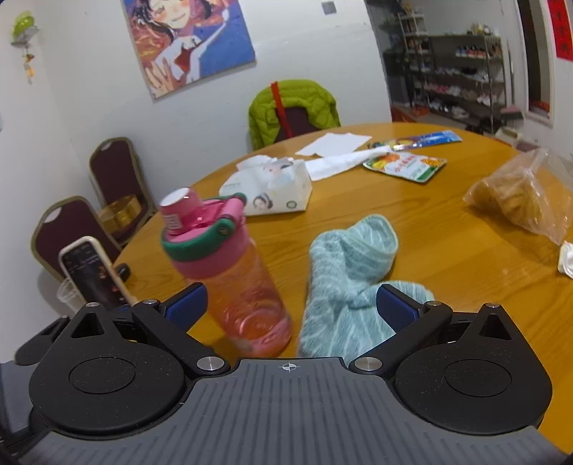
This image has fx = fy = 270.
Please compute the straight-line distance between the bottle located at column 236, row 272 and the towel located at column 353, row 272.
13.2 cm

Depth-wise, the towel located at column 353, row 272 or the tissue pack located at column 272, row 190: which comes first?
the towel

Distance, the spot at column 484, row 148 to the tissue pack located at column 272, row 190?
49.5 cm

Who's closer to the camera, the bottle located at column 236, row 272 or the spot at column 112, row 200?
the bottle located at column 236, row 272

